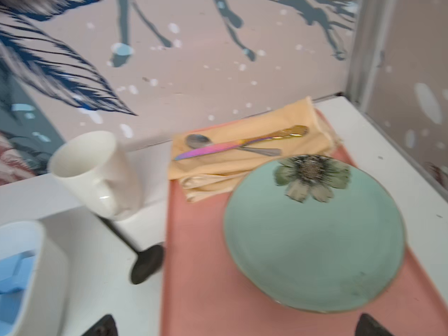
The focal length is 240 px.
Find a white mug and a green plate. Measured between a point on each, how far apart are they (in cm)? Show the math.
White mug: at (100, 190), depth ≈ 26.2 cm
Green plate: at (319, 252), depth ≈ 26.5 cm
Difference across the image ≈ 25.1 cm
Depth difference = 26.5 - 26.2 = 0.3 cm
Total distance = √(difference across the image² + depth difference²) = √(25.1² + 0.3²) = 25.1 cm
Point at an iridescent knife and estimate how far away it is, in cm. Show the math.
Position in the image: (298, 130)
Edges: (181, 153), (308, 128)
Apparent size = √((308 - 181)² + (153 - 128)²) = 129 px
True size ≈ 21.6 cm
Depth = focal length × true size / apparent size = 240 × 21.6 / 129 = 40.2 cm
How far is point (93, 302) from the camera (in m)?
0.28
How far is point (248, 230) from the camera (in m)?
0.29
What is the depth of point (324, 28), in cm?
41.3
